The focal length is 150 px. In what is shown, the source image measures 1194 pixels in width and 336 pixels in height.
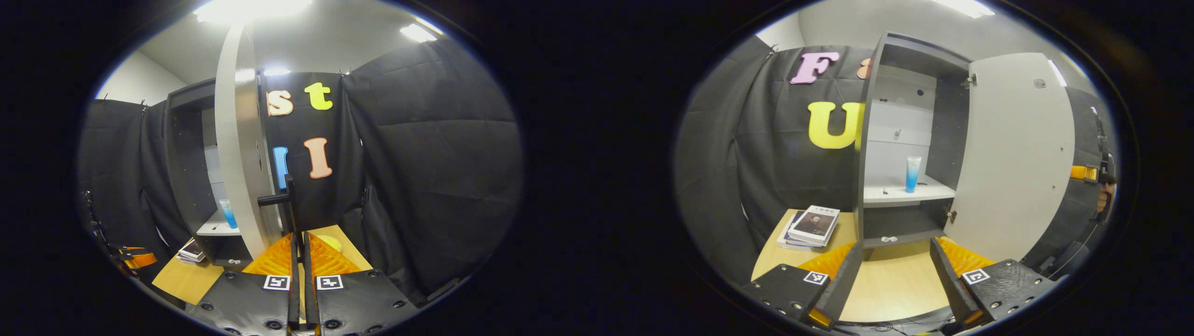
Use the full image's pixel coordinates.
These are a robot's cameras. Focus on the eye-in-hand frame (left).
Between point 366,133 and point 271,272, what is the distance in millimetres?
948

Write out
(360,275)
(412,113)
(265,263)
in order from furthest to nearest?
(412,113) > (265,263) > (360,275)

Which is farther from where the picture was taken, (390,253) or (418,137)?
(390,253)

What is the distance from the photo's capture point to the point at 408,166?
0.57m

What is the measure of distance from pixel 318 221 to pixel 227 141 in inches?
40.89

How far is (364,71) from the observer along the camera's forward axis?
0.68 meters

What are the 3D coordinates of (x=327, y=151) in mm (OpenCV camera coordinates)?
(190, -153, 976)

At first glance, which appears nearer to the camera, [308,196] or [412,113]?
[412,113]

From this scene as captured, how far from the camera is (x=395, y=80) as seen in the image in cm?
50.1

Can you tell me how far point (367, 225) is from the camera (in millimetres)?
905

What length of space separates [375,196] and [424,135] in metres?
0.56

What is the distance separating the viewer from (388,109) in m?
0.62

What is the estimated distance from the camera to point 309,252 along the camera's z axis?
97 mm

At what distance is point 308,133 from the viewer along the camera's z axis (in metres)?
0.94

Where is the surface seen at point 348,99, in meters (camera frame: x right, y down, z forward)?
(0.363, -0.598, 0.927)

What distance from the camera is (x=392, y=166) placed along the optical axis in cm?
67.9

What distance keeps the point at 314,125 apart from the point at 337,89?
40.3cm
